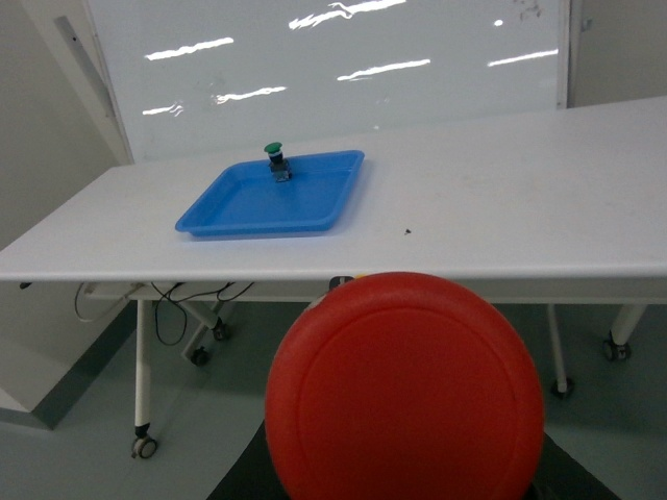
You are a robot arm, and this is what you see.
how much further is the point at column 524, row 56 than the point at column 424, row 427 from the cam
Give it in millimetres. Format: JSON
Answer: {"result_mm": 796}
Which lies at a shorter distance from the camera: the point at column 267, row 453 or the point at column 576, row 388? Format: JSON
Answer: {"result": "point at column 267, row 453"}
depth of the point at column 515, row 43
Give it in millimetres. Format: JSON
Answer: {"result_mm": 852}
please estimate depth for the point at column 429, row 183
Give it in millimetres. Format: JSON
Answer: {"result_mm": 749}
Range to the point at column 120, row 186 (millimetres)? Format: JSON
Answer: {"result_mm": 1102}
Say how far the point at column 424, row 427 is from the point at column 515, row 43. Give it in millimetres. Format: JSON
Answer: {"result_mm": 980}
